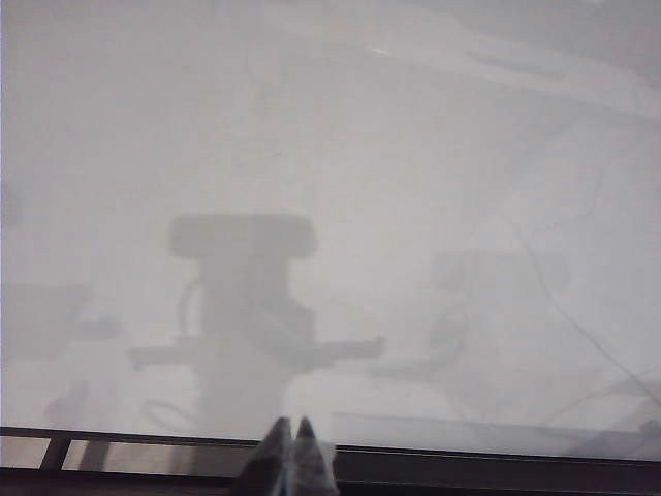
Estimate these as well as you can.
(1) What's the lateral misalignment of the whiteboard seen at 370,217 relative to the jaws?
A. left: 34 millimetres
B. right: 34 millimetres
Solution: B
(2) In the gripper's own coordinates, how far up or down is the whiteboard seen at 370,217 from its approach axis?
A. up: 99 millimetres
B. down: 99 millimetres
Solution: B
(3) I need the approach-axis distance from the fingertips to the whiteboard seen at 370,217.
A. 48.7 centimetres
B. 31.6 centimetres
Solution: B
